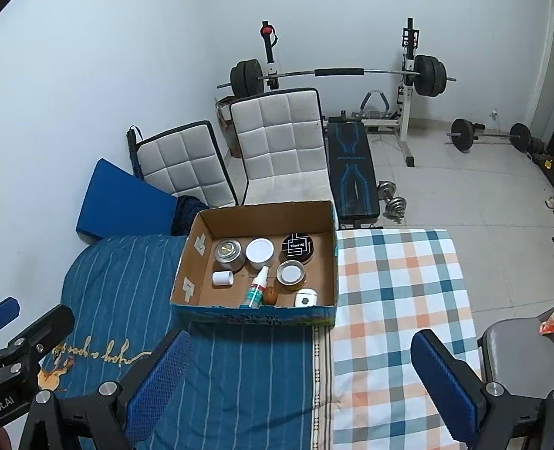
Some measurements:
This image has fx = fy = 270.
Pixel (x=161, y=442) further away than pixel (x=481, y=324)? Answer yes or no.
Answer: No
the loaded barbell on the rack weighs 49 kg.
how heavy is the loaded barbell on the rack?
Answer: the loaded barbell on the rack weighs 49 kg.
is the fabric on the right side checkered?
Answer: yes, it's checkered
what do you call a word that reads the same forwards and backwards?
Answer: a palindrome
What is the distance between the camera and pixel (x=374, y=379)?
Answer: 425 mm
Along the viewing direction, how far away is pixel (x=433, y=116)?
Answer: 2005 mm
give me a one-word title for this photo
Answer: workspace
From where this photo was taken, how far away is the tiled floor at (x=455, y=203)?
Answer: 1532 mm
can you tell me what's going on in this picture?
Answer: a robot gripper is over a cloth-covered surface with an open box of small items, with chairs and weightlifting gear behind it.
